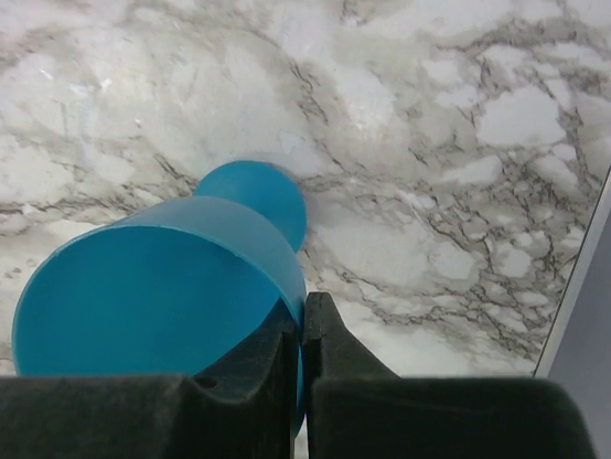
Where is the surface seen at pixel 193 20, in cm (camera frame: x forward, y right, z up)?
(26.6, -6.7, 12.5)

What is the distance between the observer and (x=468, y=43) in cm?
26.6

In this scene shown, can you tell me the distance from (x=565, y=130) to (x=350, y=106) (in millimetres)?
143

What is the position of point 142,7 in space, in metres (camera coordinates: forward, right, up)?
(0.264, -0.096, 0.132)

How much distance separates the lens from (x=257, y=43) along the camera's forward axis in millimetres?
268

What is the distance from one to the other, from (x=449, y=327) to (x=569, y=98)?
0.173 metres

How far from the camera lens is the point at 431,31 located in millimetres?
265

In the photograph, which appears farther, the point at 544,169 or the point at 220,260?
the point at 544,169

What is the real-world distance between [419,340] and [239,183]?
0.558ft

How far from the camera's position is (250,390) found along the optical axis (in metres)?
0.068

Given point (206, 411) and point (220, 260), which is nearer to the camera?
point (206, 411)

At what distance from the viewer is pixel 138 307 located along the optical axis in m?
0.173

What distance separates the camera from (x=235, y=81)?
0.896 feet

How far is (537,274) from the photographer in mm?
300

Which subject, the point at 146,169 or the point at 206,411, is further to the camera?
the point at 146,169

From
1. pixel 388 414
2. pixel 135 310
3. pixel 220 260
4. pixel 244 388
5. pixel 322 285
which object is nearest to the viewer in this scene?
pixel 388 414

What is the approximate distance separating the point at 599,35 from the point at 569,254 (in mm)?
142

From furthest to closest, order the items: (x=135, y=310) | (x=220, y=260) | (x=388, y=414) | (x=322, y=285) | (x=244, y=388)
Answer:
(x=322, y=285) → (x=220, y=260) → (x=135, y=310) → (x=244, y=388) → (x=388, y=414)

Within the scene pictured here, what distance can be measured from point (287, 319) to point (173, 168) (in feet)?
0.657

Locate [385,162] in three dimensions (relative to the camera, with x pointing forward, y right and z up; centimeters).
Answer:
(28.3, 5.2, 4.3)

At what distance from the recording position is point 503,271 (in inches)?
11.79

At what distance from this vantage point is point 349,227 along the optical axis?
293 millimetres

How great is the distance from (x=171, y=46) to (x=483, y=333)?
0.286 meters
